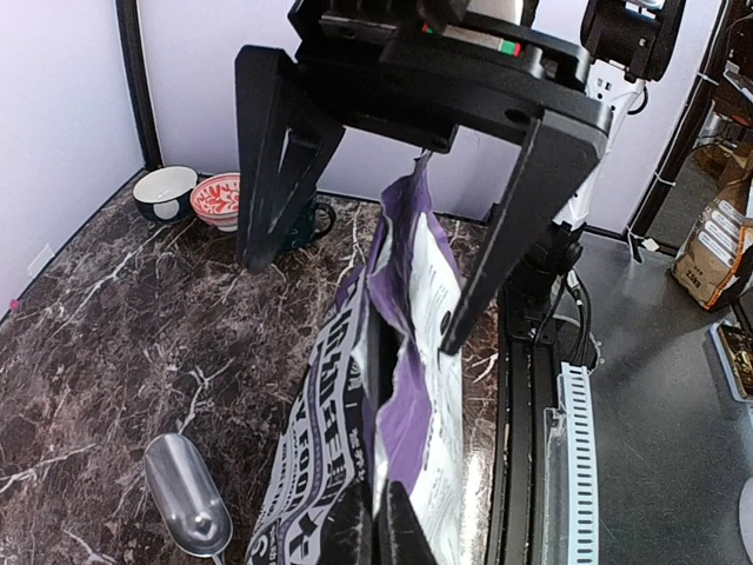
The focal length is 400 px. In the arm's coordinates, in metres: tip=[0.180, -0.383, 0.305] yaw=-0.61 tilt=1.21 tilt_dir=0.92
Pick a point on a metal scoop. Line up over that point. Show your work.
Metal scoop: at (179, 479)
Going straight down, the gripper lands: below the image
Gap right in the image ≈ -0.148 m
Gap up in the image ≈ 0.066 m
Image right, in the arm's axes = (cos(yaw), sin(yaw)) = (cos(-0.61), sin(-0.61)) = (0.820, -0.573)
Image up, in the arm's axes = (-sin(yaw), cos(yaw)) = (0.573, 0.820)
Move = gap right × image right + gap up × image up = -0.148 × (0.820, -0.573) + 0.066 × (0.573, 0.820) = (-0.084, 0.139) m
Target = tip + move = (0.180, -0.383) + (-0.084, 0.139) = (0.096, -0.244) m
Distance to move = √((-0.084)² + 0.139²) = 0.162 m
Lined up to begin with (within 0.02 m)? 0.162 ≥ 0.02, so no
